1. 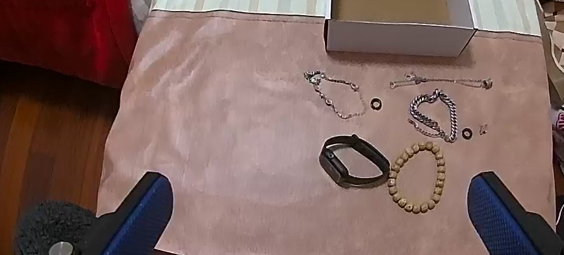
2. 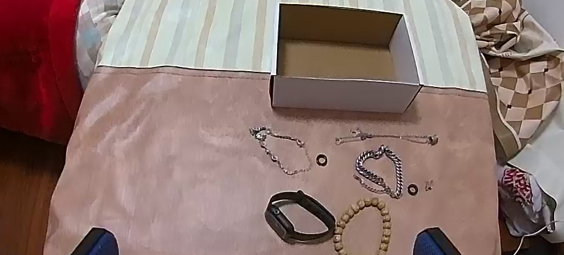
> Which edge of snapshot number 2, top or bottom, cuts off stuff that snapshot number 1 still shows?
bottom
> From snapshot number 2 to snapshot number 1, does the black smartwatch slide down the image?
no
